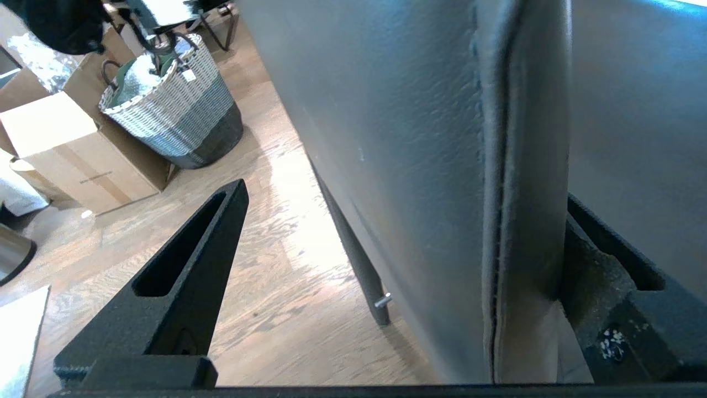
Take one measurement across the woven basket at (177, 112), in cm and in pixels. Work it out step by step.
True span ≈ 37.7 cm
Opposite edges: (137, 137), (225, 83)
Apparent span = √((225 − 137)² + (137 − 83)²) = 103 px
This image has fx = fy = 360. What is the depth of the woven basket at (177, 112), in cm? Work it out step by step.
Depth = focal length × true span ÷ apparent span = 360 × 37.7 ÷ 103 = 131.8 cm
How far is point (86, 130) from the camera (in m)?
1.156
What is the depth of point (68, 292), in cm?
117.1
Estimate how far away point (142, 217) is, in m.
1.324
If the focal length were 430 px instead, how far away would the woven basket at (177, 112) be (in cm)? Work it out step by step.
Depth = focal length × true span ÷ apparent span = 430 × 37.7 ÷ 103 = 157.4 cm
